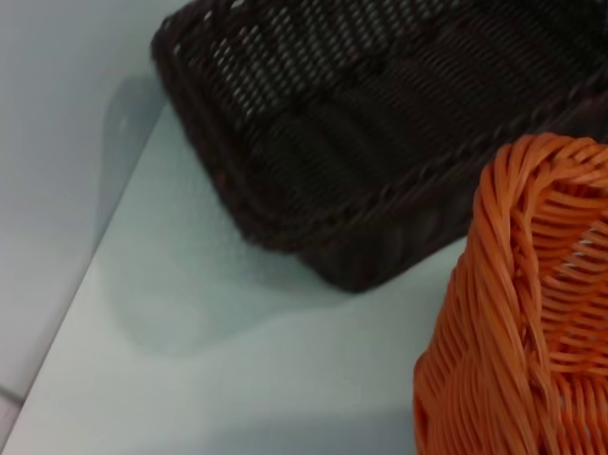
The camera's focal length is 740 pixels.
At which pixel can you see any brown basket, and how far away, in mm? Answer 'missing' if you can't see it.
(x=411, y=110), 474 mm
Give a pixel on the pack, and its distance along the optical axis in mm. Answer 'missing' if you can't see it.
missing
